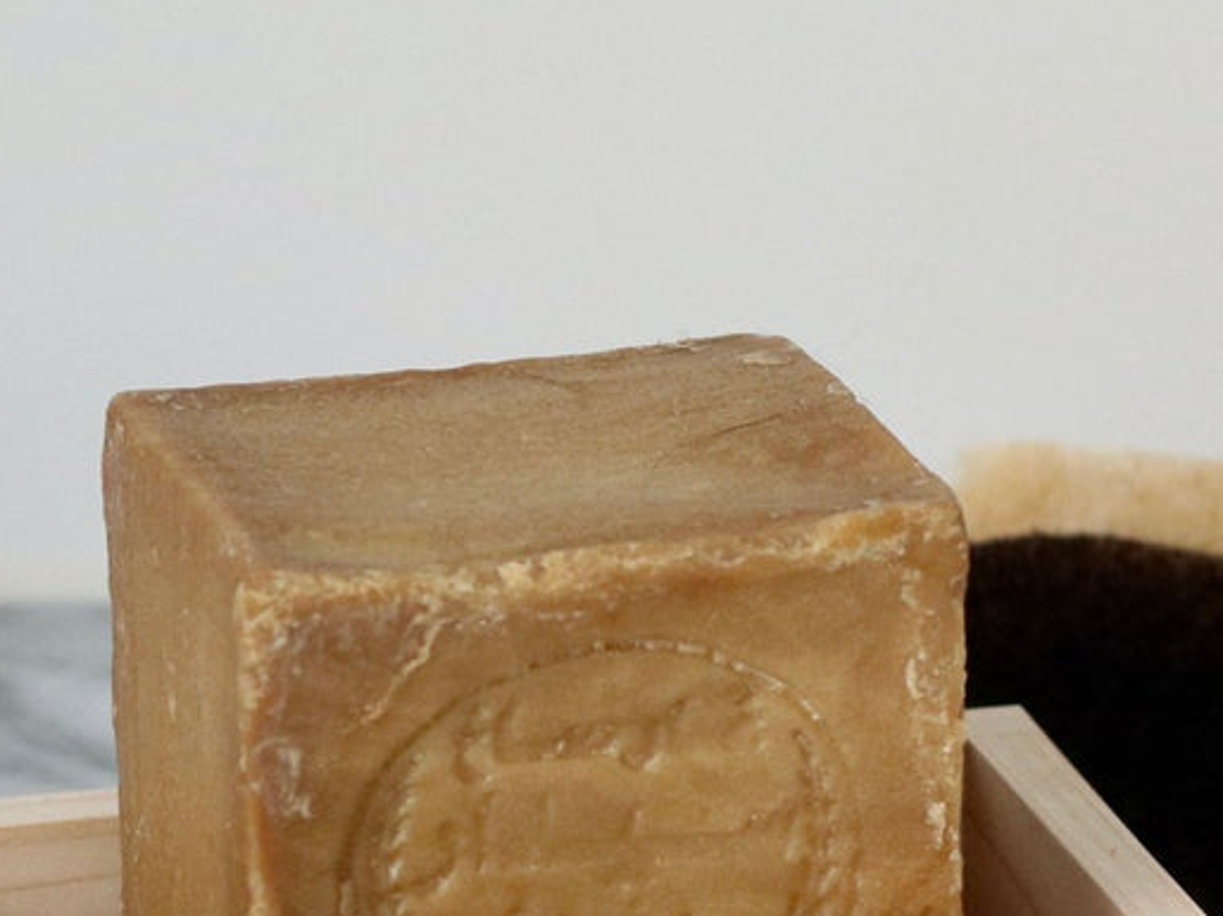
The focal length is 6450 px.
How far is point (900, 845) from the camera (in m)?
0.61
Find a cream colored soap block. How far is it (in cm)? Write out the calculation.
Pixel: (529, 724)
Endpoints: (117, 760), (957, 681)
Size in the image = √((957 - 117)² + (760 - 681)²) = 844 px
Actual size ≈ 7.9 cm
Depth = focal length × actual size / size in the image = 6450 × 7.9 / 844 = 60.4 cm
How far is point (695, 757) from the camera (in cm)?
60.4
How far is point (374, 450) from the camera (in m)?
0.62
